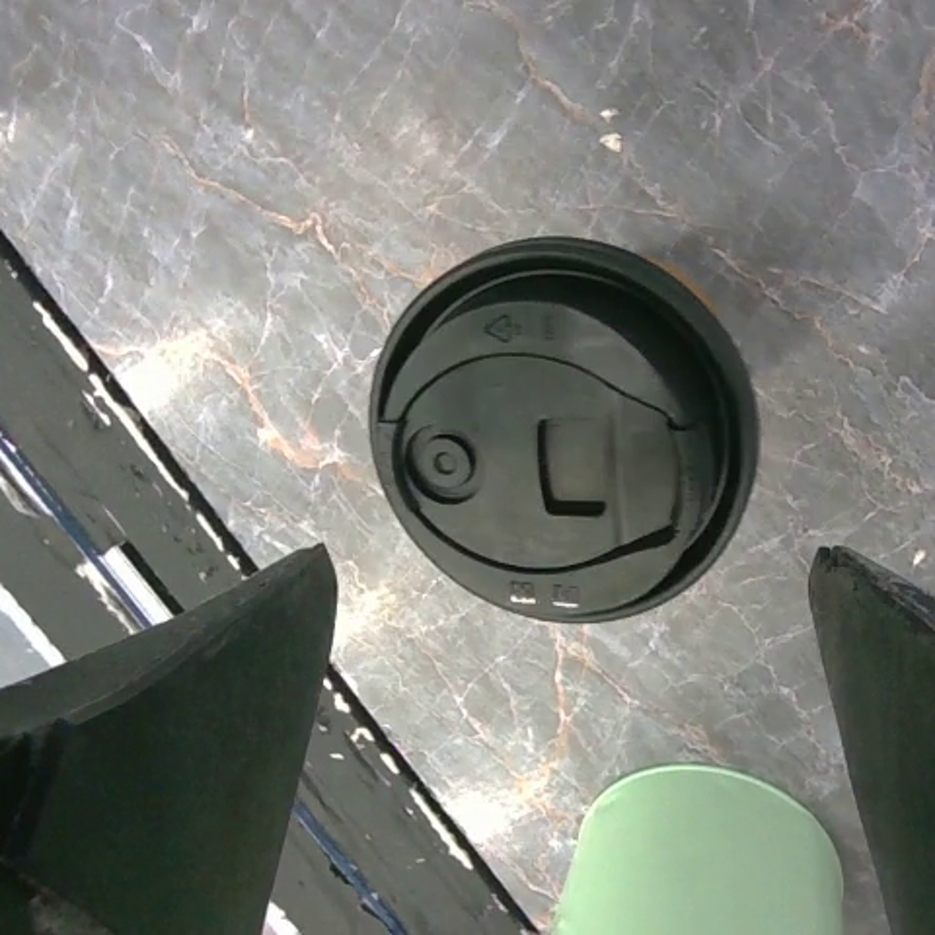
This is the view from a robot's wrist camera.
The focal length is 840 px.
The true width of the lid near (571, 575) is 83 millimeters.
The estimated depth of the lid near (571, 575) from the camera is 183 millimeters.
